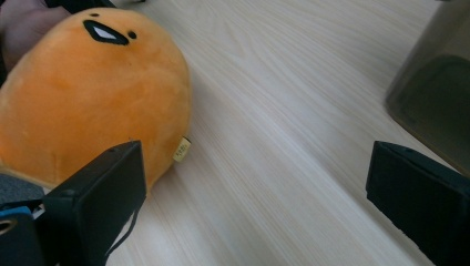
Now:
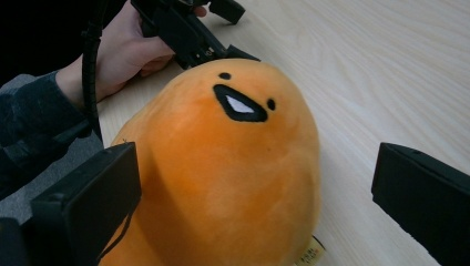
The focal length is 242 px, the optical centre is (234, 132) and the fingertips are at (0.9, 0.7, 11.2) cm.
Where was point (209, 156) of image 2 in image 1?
[77, 62]
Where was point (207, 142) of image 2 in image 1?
[75, 53]
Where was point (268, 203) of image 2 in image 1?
[131, 98]
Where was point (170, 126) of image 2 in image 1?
[46, 45]
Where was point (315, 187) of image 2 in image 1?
[177, 98]
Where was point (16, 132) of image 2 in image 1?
out of view
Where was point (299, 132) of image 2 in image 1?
[161, 58]
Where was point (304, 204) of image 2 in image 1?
[165, 106]
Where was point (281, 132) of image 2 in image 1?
[141, 54]
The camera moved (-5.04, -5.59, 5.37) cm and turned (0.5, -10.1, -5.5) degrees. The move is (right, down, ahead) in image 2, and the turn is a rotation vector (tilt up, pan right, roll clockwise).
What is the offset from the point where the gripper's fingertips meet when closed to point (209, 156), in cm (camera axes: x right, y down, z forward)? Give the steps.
Same point in image 1: (77, 62)
Lens distortion: small
Without the rotation = (77, 62) rotated by (-0.5, 10.1, 5.5) degrees = (139, 59)
Disparity in y = 59 − 156 = -97 px
Pixels from centre = 59 − 132 = -73 px
Depth = (focal length × move down − pixels from centre × move ahead) ÷ disparity = (242 × (-5.59) − (-73) × 5.37) ÷ (-97) = (-1352.78 − (-392.01)) ÷ (-97) = -960.77 ÷ (-97) = 9.9 cm
Right of the camera = (x − centre x) × depth ÷ focal length = (209 − 234) × 9.9 ÷ 242 = -1.0 cm
Down from the camera = (y − centre y) × depth ÷ focal length = (156 − 132) × 9.9 ÷ 242 = 1.0 cm
From the fingertips = (right, down, depth) − fingertips = (-1.0, 1.0, 9.9) − (0.9, 0.7, 11.2) = (-1.9, 0.3, -1.3) cm
Between the fingers? yes
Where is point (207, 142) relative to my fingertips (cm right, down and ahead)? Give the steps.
Same point in image 1: (75, 53)
Lens distortion: small
Without the rotation = (75, 53) rotated by (-0.5, 10.1, 5.5) degrees = (138, 51)
Disparity in y = 51 − 142 = -91 px
Pixels from centre = 51 − 132 = -81 px
Depth = (focal length × move down − pixels from centre × move ahead) ÷ disparity = (242 × (-5.59) − (-81) × 5.37) ÷ (-91) = (-1352.78 − (-434.97)) ÷ (-91) = -917.81 ÷ (-91) = 10.1 cm
Right of the camera = (x − centre x) × depth ÷ focal length = (207 − 234) × 10.1 ÷ 242 = -1.1 cm
Down from the camera = (y − centre y) × depth ÷ focal length = (142 − 132) × 10.1 ÷ 242 = 0.4 cm
From the fingertips = (right, down, depth) − fingertips = (-1.1, 0.4, 10.1) − (0.9, 0.7, 11.2) = (-2.0, -0.3, -1.1) cm
Between the fingers? maybe
